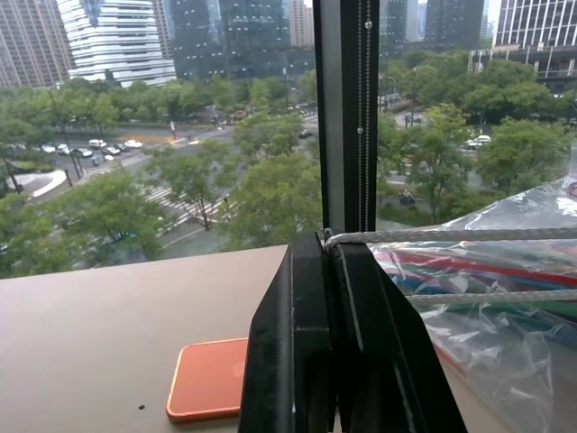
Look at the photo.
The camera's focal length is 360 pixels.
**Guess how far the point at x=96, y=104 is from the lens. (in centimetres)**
94.7

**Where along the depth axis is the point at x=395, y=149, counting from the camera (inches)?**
44.0

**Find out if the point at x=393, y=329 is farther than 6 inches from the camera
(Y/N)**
N

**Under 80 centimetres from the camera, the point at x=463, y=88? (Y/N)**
N

